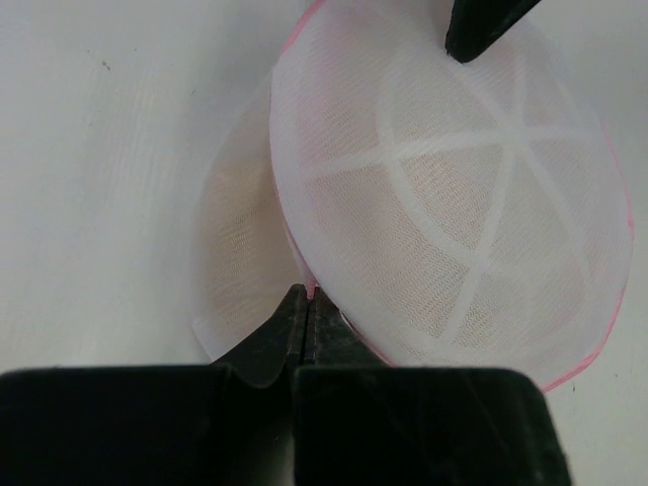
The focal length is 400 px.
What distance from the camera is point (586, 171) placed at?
13.9 centimetres

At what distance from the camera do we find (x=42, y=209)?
0.21 meters

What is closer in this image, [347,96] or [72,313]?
[347,96]

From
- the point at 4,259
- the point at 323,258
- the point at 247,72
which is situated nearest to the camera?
the point at 323,258

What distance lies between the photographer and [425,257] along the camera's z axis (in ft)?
0.40

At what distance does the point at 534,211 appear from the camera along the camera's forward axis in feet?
0.43

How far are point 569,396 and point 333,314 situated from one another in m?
0.23

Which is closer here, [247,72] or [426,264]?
[426,264]

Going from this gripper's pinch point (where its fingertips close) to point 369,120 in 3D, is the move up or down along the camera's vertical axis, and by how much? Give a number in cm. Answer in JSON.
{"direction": "up", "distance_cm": 5.5}

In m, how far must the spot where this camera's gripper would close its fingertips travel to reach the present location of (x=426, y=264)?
0.05

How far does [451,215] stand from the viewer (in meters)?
0.12

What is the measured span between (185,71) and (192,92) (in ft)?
0.04

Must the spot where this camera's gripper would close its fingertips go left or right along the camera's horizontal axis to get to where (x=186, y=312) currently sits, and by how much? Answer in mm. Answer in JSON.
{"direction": "left", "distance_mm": 71}

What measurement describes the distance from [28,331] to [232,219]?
0.386 ft

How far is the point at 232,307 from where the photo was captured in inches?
8.49

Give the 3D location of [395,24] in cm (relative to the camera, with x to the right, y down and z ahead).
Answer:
(2.2, -7.1, 12.4)

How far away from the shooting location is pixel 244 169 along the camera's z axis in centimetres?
22.4

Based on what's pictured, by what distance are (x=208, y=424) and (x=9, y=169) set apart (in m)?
0.24

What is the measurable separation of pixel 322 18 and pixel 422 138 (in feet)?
0.16

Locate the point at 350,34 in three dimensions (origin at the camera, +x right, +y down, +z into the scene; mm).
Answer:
(7, -66, 122)

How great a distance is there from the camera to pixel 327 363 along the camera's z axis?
0.249 ft

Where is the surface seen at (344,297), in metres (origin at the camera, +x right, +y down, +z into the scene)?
(0.005, 0.014, 0.119)

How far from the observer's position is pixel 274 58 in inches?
9.70

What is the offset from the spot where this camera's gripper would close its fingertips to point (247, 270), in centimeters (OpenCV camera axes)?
(-3.7, -0.4, 6.7)

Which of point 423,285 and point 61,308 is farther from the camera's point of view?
point 61,308

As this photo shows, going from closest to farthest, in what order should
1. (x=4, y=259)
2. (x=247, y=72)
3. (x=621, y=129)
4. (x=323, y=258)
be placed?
(x=323, y=258)
(x=4, y=259)
(x=247, y=72)
(x=621, y=129)

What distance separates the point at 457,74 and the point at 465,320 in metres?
0.08
